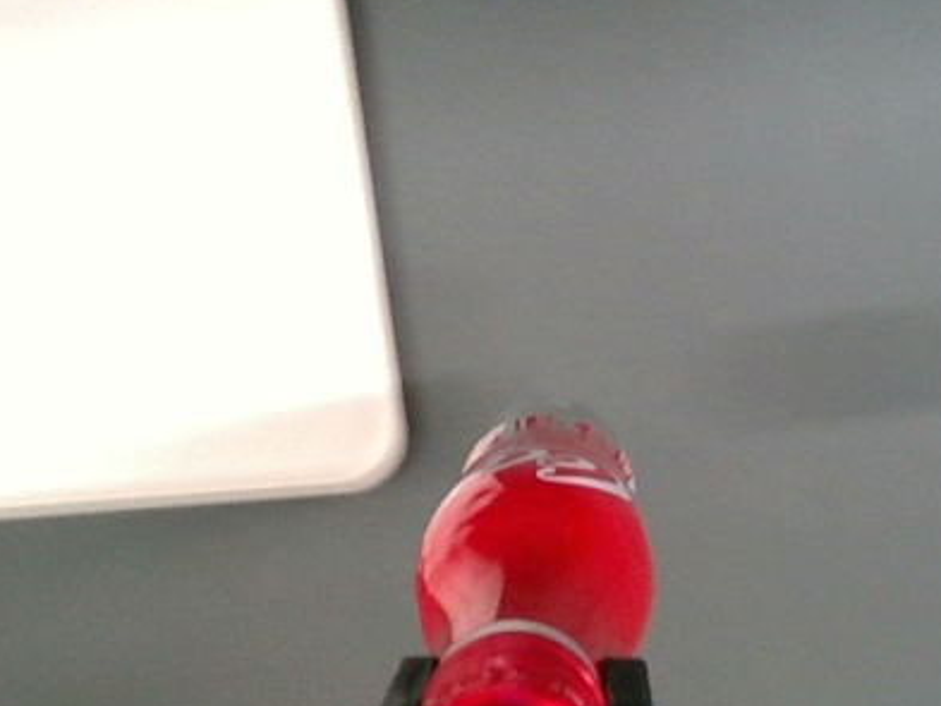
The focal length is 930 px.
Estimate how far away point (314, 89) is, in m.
0.417
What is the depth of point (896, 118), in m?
0.436
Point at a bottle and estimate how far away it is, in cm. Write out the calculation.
Position in the image: (537, 585)
Endpoints: (421, 631), (641, 634)
Size in pixels = √((641 − 421)² + (634 − 631)²) = 220 px
Real size ≈ 4.3 cm
Distance from the camera = focal length × real size / size in pixels = 930 × 4.3 / 220 = 18.2 cm
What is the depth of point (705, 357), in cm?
47.1
